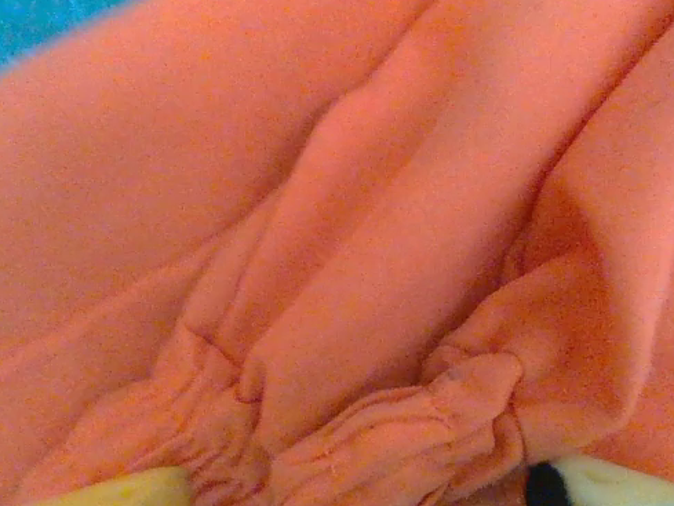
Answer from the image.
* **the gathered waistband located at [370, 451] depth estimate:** 8.7 centimeters
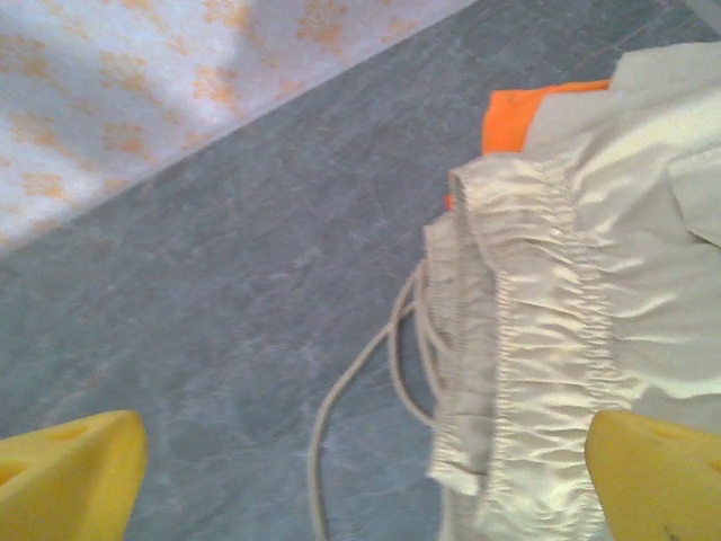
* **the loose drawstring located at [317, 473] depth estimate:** 29.4 centimeters
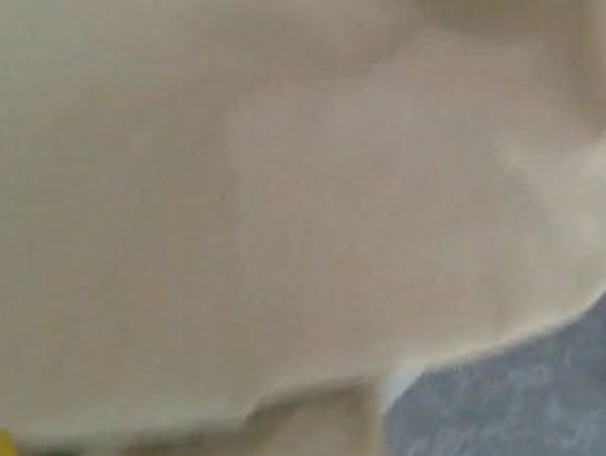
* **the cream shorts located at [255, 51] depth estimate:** 19.5 centimeters
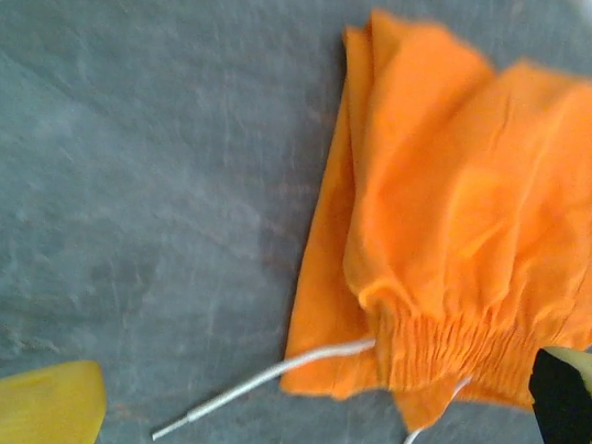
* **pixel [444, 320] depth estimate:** 24.9 centimeters
